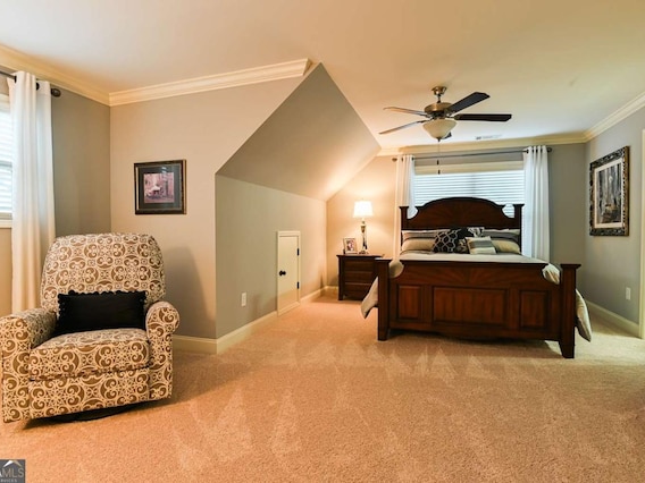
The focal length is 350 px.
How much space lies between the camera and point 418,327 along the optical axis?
3286 millimetres

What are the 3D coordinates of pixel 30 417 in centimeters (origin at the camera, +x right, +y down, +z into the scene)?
(-156, 94, 182)

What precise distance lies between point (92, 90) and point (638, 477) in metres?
4.46

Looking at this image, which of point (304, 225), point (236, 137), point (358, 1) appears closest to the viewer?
point (358, 1)

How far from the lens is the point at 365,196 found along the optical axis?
5639mm

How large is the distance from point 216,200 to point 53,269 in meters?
1.26

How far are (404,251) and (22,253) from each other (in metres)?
3.92

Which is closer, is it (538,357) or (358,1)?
(358,1)

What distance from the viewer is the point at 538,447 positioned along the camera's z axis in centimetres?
168

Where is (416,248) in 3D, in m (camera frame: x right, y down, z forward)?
(1.23, 0.10, 4.58)

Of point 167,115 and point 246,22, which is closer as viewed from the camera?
point 246,22

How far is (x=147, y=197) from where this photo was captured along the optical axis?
3214mm

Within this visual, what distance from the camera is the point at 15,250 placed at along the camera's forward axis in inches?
97.5

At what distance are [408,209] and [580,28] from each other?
3.11m

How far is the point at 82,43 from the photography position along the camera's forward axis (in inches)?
94.4

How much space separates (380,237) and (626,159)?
3046mm

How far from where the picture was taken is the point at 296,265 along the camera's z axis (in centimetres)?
469

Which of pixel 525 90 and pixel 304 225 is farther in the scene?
pixel 304 225

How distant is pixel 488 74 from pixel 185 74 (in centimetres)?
256

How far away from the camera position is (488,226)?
480 cm

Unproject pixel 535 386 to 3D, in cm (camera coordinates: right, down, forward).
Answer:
(143, 98, 235)

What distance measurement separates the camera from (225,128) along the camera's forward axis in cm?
300

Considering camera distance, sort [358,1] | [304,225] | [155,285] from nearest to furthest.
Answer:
[358,1] → [155,285] → [304,225]
